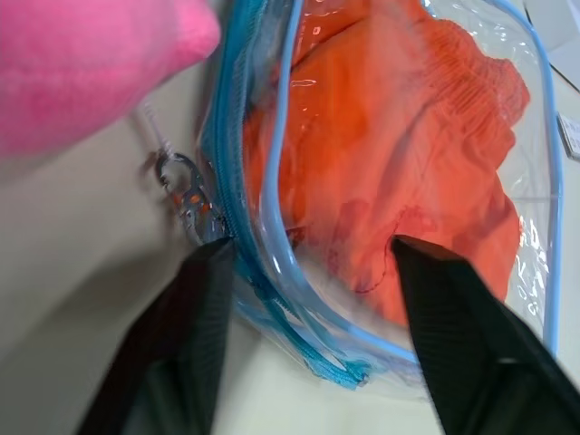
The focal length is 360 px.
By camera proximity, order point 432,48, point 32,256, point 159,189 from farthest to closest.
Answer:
point 432,48 > point 159,189 > point 32,256

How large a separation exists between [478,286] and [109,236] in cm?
9.4

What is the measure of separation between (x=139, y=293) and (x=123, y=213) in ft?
0.078

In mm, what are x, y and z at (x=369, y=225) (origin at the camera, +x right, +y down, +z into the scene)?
(31, 3, 132)

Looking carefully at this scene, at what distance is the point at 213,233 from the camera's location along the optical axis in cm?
11.3

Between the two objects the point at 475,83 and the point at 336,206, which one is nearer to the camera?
the point at 336,206

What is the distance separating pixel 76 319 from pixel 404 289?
0.280 feet

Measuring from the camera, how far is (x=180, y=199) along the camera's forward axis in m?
0.114

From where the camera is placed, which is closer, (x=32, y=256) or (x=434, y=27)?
(x=32, y=256)

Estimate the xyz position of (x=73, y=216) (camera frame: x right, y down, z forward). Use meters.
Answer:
(-0.057, 0.000, 0.097)

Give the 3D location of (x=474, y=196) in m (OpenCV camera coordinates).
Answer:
(0.093, -0.010, 0.176)

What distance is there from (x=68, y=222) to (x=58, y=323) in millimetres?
26

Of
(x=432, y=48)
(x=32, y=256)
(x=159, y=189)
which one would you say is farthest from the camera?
(x=432, y=48)

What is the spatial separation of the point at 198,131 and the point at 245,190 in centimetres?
3.2

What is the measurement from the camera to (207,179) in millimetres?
118

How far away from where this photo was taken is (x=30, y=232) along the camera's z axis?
9.0cm

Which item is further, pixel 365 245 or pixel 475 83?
pixel 475 83

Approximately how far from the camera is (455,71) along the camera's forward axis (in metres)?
0.193

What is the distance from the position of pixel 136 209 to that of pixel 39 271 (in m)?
0.029

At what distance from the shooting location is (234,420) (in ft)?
0.352

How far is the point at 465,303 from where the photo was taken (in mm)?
69

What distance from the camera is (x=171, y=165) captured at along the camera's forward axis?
115 mm

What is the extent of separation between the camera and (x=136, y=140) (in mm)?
110
